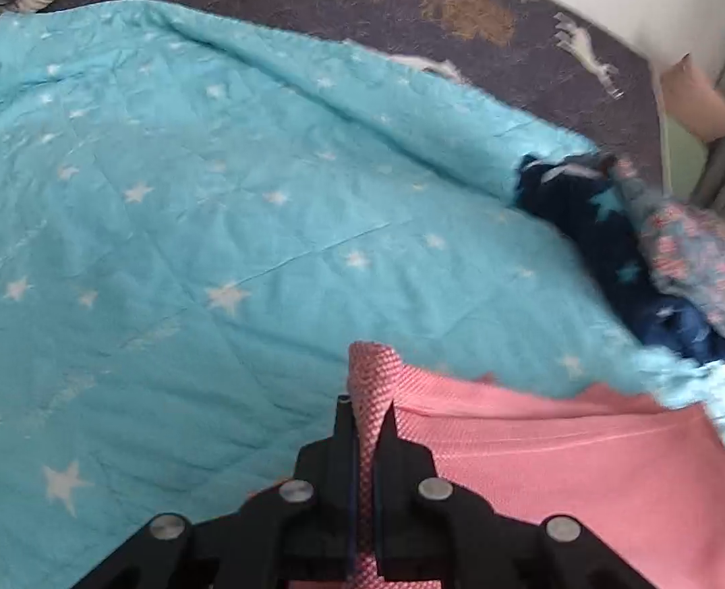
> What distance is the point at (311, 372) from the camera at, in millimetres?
219 mm, roughly.
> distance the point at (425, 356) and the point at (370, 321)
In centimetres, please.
It comes to 4.1 cm.
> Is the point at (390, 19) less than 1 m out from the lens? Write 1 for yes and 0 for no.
1
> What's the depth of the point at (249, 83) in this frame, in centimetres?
About 58.8 cm from the camera.
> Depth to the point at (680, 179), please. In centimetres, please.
Maybe 104.7 cm.
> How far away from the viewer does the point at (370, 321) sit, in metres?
Estimated at 0.261 m.
